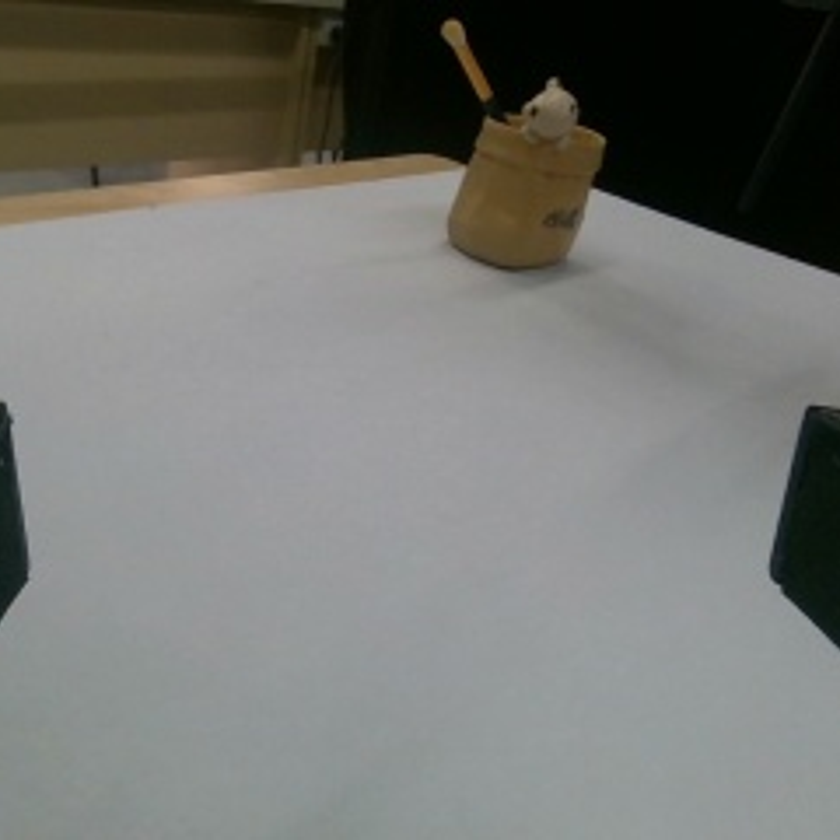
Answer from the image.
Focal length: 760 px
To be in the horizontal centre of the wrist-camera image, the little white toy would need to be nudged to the left.
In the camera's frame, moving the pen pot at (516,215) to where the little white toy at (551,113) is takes 1cm right, 5cm up and 3cm back.
